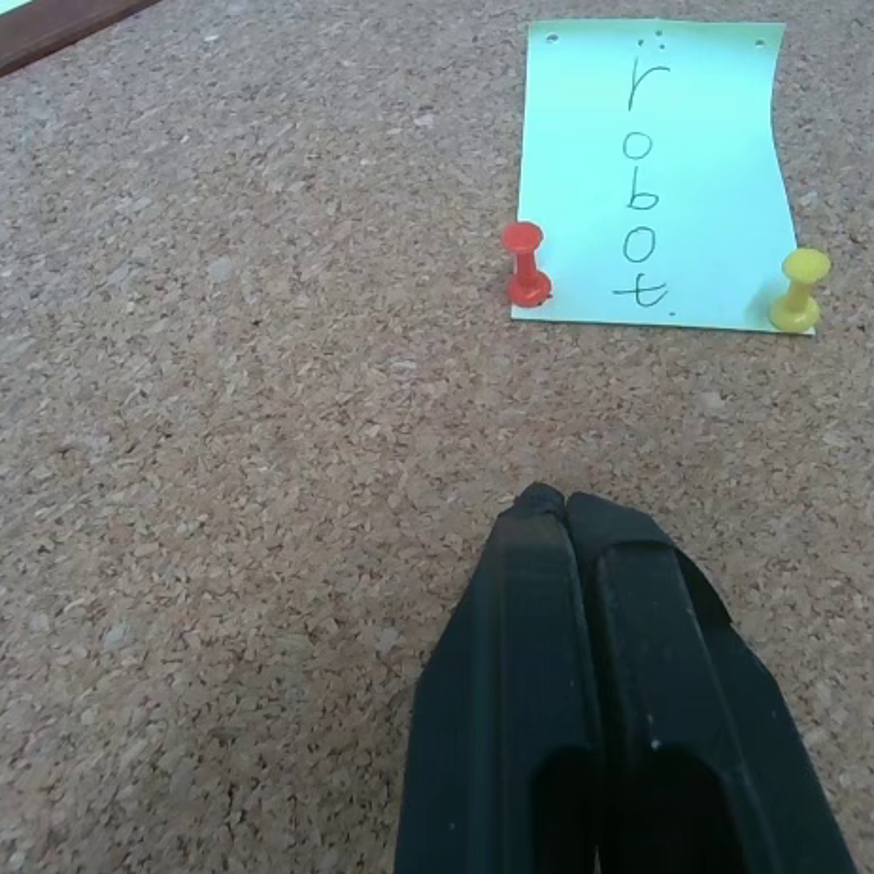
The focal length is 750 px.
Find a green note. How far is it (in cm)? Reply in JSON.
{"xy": [655, 180], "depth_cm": 14.4}
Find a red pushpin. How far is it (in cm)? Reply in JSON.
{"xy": [521, 265], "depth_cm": 12.1}
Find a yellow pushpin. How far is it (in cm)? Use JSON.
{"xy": [801, 289], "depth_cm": 11.8}
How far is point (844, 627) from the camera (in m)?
0.100
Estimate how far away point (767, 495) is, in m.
0.110
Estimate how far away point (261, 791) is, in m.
0.090
